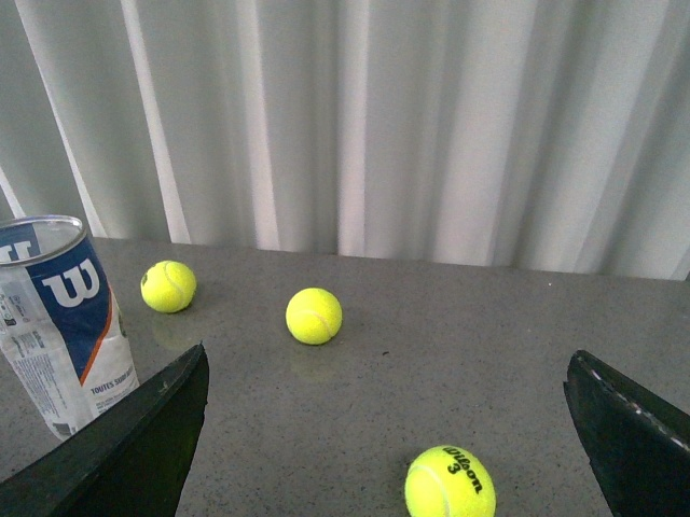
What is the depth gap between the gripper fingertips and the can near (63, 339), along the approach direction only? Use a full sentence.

The approach depth from the fingertips to the can near (63, 339) is about 0.152 m.

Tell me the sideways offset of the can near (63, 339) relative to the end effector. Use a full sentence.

The lateral move that lines the hand up with the can near (63, 339) is 0.204 m to the left.

